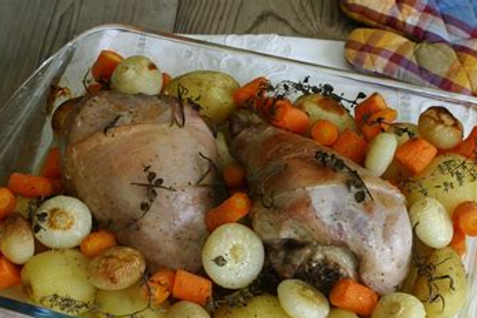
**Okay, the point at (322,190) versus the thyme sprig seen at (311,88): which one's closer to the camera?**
the point at (322,190)

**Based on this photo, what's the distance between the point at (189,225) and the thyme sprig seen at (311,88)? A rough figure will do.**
16cm

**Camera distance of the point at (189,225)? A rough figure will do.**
68cm

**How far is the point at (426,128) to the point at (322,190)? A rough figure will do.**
11cm

